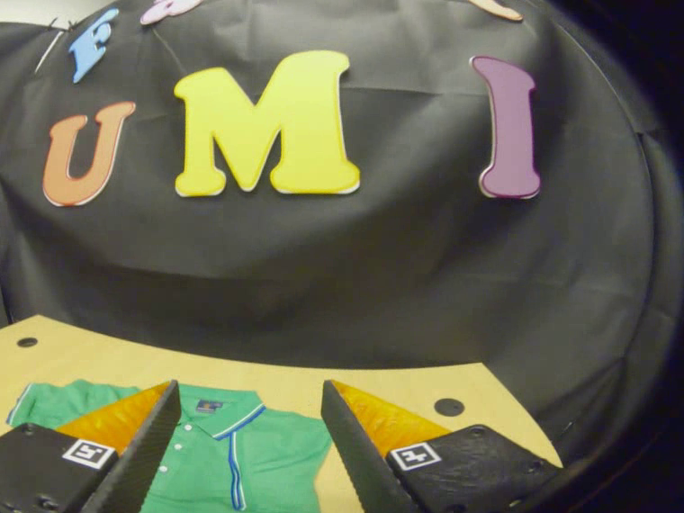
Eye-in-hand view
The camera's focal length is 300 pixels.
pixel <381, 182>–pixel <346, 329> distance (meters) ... 0.300
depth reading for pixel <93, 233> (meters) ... 0.446
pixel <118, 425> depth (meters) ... 0.069
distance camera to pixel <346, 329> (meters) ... 0.522
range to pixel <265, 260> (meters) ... 0.479
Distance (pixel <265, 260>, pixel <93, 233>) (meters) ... 0.405
